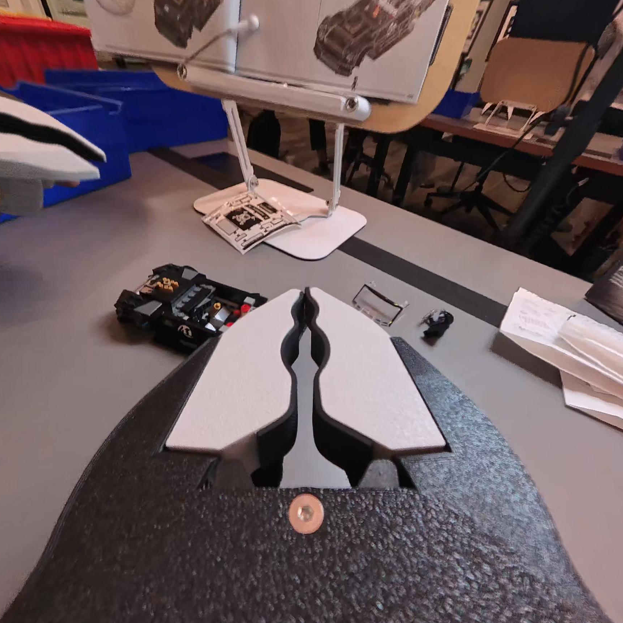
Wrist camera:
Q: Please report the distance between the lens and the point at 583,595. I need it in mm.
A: That's 45 mm.
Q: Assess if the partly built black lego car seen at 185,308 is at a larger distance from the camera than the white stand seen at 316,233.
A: No
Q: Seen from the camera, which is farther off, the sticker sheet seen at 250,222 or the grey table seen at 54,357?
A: That's the sticker sheet.
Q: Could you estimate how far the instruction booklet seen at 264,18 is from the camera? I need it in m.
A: 0.272 m.
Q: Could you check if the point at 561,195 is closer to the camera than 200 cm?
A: Yes
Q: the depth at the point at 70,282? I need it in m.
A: It's about 0.280 m away.
